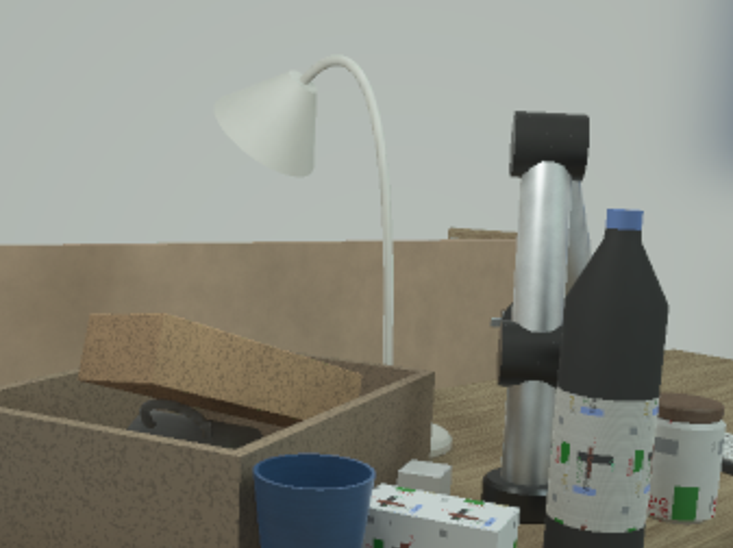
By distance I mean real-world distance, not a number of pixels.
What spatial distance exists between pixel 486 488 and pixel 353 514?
304mm

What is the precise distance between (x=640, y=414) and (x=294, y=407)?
312 mm

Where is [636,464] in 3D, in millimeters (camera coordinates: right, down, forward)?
(228, 161, 835)

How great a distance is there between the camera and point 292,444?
2.640ft

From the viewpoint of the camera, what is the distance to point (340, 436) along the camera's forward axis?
886 mm

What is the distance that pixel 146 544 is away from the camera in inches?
30.49

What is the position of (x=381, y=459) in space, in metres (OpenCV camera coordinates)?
(0.015, 0.183, 0.978)

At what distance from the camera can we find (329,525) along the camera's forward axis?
0.706 m

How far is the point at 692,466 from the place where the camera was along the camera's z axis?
97.3 cm

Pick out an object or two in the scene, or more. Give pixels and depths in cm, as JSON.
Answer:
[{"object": "jar", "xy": [686, 459], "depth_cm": 97.2}, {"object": "cup", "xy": [312, 533], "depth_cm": 70.5}, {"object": "box", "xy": [209, 368], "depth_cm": 85.2}]

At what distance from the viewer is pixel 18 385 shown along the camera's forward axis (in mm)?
924

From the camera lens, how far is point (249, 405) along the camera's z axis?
0.884 meters

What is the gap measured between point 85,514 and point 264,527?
167mm

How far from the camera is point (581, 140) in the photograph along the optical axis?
3.205 ft
